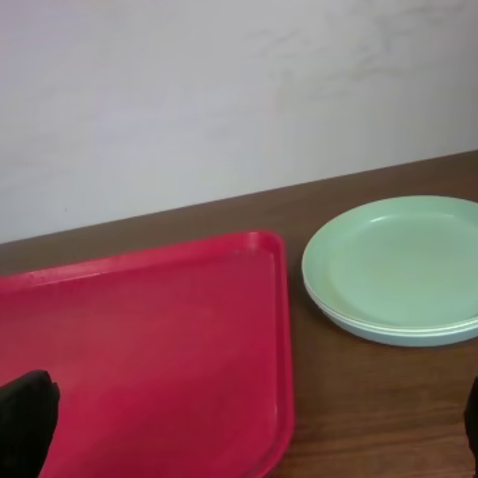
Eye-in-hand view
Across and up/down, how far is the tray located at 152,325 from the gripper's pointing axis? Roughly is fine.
10 centimeters to the left / 17 centimeters down
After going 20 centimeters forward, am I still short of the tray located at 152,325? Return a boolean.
true
